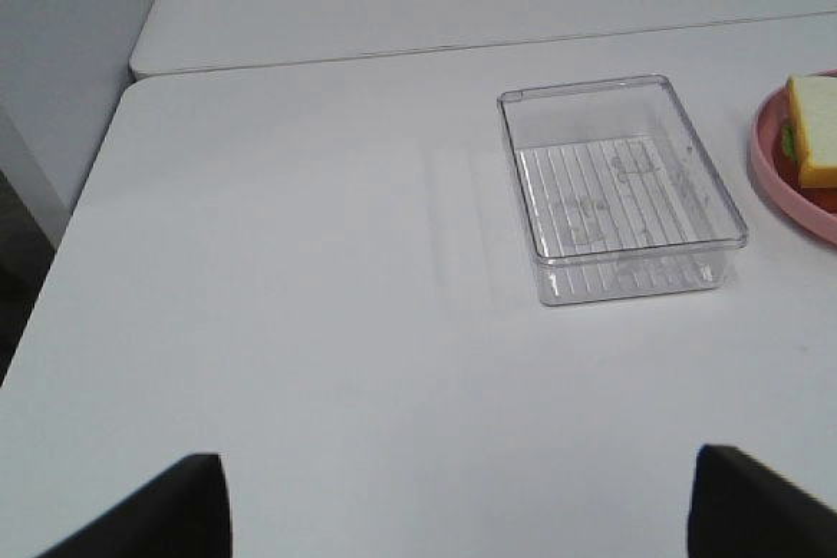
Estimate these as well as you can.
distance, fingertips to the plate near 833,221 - 0.445 m
